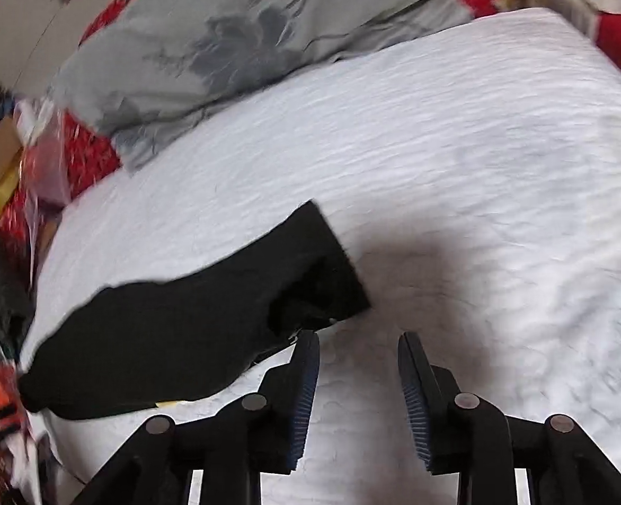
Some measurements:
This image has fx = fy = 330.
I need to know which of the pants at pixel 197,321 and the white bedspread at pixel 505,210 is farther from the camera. That's the pants.
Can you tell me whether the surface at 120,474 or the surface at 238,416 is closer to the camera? Pretty sure it's the surface at 120,474.
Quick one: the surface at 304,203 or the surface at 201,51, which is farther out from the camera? The more distant is the surface at 201,51.
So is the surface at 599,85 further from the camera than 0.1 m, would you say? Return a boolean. true
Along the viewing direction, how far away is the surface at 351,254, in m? It's 0.223 m away.
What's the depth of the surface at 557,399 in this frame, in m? Roughly 0.120 m.
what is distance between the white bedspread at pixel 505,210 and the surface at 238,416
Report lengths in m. 0.194 m
